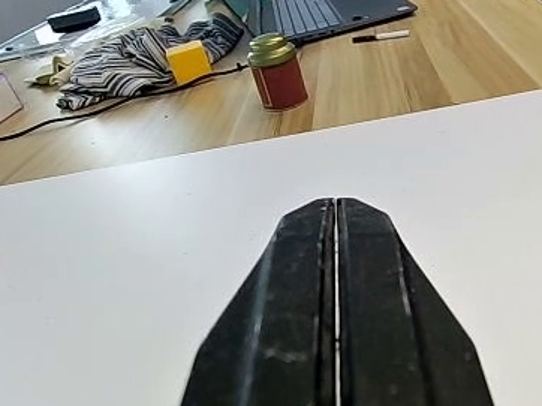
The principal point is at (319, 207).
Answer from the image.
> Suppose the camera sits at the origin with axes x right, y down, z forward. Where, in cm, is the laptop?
(-1.9, -30.8, 76.3)
